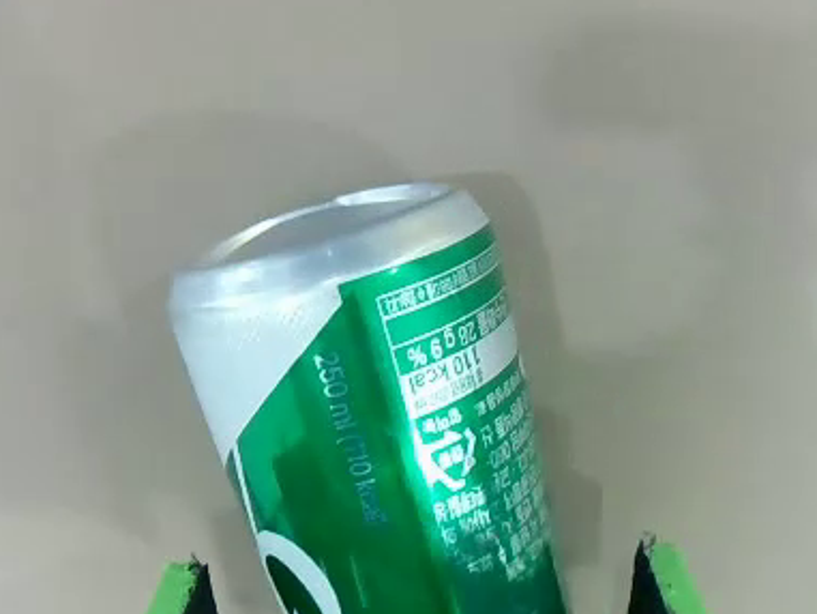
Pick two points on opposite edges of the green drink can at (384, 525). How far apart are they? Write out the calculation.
True size ≈ 4.6 cm
Endpoints: (259, 553), (544, 490)
Apparent size = √((544 − 259)² + (553 − 490)²) = 292 px
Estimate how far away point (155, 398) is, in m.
0.161
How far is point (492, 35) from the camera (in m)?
0.129
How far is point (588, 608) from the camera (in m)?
0.162
